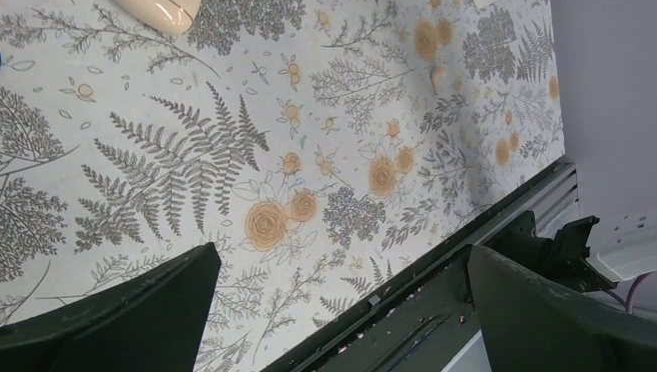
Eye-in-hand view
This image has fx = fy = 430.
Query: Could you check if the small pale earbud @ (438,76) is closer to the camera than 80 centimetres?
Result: yes
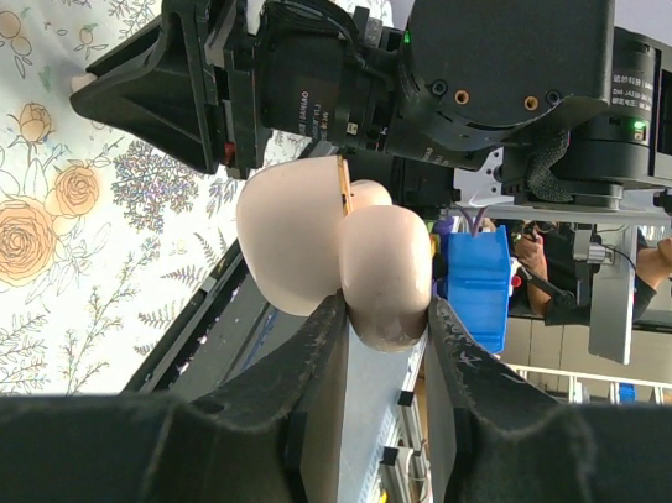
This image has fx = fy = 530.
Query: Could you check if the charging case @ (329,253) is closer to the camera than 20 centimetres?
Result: yes
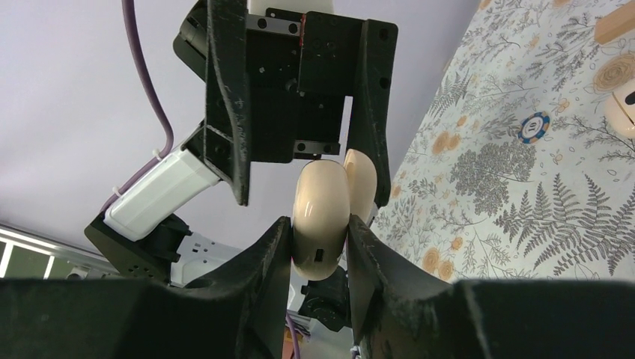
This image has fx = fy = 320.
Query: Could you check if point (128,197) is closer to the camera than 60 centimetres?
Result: yes
